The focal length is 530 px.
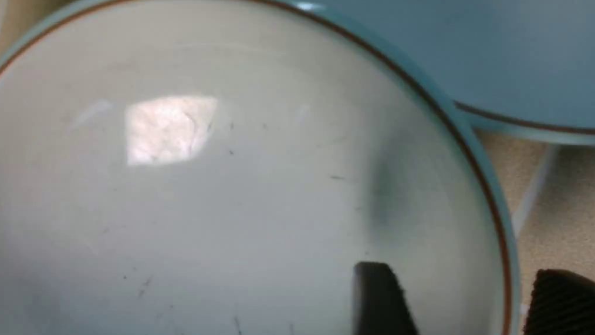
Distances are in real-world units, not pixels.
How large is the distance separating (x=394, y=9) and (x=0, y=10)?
0.346 ft

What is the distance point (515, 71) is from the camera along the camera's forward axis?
0.376ft

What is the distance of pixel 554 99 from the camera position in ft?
0.36

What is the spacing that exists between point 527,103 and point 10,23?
5.19 inches

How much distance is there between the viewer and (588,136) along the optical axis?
4.27 inches

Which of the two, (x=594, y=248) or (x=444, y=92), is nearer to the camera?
(x=444, y=92)

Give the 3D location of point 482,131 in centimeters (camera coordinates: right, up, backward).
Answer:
(4.5, 0.9, -13.1)

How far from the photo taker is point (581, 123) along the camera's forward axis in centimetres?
11.1

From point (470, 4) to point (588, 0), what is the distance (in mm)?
23

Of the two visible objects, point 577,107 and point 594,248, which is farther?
point 594,248

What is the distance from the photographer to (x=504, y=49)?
0.12m

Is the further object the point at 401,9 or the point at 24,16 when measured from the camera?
the point at 24,16

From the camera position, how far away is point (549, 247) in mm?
134

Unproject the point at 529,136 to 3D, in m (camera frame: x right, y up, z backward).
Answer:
(0.047, 0.006, -0.110)

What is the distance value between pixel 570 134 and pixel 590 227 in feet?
0.11

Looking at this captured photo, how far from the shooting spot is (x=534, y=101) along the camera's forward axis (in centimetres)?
11.3

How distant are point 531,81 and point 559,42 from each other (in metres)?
0.01

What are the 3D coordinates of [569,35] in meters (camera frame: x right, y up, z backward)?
(0.057, 0.027, -0.114)

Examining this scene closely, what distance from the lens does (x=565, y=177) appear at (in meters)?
0.13

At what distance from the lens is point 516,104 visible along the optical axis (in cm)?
11.3
